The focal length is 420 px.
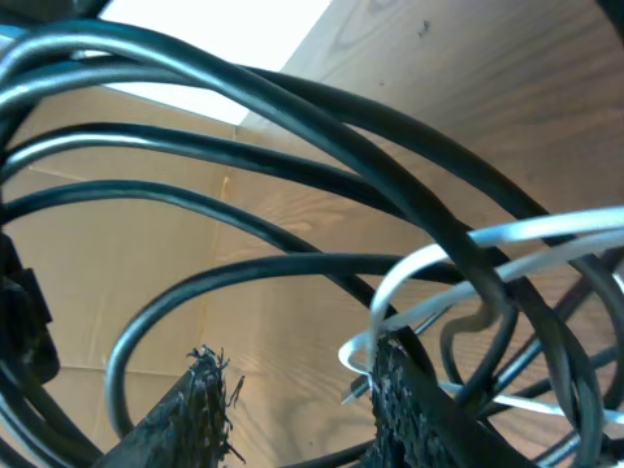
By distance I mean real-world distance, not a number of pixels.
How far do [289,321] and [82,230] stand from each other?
1.884ft

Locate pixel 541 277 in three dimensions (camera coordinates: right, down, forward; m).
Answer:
(0.121, 0.023, 0.230)

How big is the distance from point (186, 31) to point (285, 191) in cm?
35.1

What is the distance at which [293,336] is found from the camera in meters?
0.496

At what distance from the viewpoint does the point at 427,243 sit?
1.045 feet

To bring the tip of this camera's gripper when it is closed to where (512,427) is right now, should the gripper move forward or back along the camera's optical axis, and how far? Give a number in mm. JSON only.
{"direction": "forward", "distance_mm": 133}

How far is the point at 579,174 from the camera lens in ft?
0.734

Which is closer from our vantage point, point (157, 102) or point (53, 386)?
point (53, 386)

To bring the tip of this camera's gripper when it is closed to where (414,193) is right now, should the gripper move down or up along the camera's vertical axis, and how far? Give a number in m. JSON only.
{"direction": "up", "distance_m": 0.041}

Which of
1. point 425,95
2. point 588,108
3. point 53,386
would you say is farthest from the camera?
point 53,386

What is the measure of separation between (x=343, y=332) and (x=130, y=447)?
346mm

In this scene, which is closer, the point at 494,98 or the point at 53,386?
the point at 494,98

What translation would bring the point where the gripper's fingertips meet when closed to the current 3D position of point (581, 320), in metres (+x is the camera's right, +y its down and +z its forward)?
(0.134, 0.007, 0.113)

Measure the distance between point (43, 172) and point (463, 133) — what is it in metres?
0.841

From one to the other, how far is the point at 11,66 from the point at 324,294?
0.392 m

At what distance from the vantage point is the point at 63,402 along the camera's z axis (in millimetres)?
797

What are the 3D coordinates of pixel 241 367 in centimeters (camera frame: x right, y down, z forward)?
(-10.9, 20.3, 63.8)

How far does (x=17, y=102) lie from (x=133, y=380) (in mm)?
915

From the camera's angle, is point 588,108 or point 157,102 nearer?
point 588,108

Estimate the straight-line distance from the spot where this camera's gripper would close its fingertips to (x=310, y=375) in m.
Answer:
0.363

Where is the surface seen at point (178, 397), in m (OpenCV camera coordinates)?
(-0.024, 0.029, 0.074)

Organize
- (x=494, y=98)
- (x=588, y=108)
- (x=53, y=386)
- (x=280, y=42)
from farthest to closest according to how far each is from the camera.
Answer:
(x=53, y=386) > (x=280, y=42) > (x=494, y=98) > (x=588, y=108)

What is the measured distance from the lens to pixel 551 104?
24.6 centimetres

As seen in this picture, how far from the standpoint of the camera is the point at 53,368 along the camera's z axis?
16.5cm

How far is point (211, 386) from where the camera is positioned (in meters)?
0.090

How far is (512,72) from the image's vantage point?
277 mm

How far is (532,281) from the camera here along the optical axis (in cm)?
23.4
